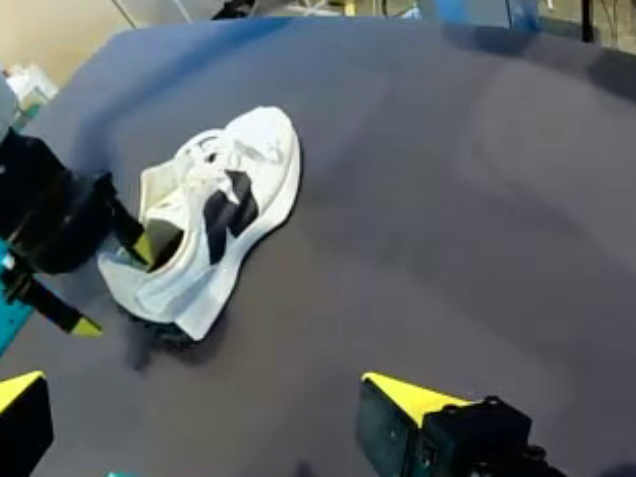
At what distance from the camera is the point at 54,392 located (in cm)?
42.4

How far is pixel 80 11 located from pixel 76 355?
85.78 inches

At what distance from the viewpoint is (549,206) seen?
37.0cm

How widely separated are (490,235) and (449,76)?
0.235 metres

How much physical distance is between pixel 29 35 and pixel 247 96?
1.921 metres

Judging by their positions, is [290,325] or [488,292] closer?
[488,292]

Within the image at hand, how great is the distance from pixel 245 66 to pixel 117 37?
0.670 meters

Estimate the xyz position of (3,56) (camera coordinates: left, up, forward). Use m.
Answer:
(1.573, 0.962, 1.638)

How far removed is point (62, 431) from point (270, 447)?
0.836 ft

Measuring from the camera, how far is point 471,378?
1.035ft

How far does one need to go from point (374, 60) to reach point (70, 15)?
2.070m

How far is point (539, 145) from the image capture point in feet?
1.339

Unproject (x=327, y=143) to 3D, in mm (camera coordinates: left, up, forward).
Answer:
(-13, 113, 511)

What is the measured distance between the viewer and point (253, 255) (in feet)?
1.484

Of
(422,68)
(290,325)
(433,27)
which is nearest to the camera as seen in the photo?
(290,325)

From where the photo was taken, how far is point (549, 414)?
277 mm

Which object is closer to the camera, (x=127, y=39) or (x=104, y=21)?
(x=127, y=39)

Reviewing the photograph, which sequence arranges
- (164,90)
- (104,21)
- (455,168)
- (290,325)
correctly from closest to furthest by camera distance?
(290,325) → (455,168) → (164,90) → (104,21)

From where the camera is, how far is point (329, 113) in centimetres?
54.1

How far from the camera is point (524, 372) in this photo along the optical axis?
0.302 m

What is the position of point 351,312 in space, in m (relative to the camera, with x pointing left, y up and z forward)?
(-0.031, -0.066, 0.381)

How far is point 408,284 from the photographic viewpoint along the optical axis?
0.379 metres

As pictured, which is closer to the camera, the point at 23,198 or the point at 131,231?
the point at 23,198
